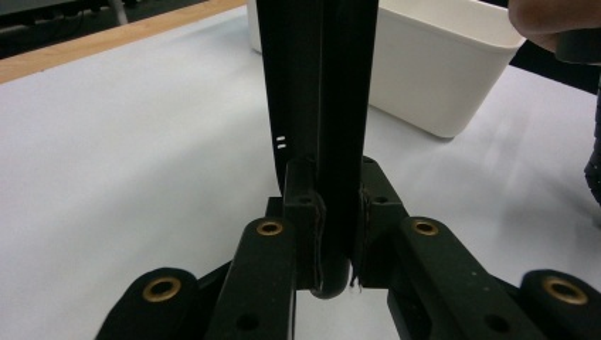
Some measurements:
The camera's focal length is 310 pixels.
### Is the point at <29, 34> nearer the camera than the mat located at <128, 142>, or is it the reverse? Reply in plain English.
The mat located at <128, 142>, it seems.

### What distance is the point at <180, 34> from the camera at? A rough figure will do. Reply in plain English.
Its depth is about 395 mm.

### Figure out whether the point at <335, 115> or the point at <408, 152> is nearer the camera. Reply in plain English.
Pretty sure it's the point at <335, 115>.

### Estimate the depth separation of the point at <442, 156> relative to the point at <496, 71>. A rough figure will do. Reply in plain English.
Estimated 44 mm.

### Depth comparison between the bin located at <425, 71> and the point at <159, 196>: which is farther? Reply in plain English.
the bin located at <425, 71>

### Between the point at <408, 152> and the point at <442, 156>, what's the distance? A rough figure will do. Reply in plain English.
Somewhere around 31 mm.

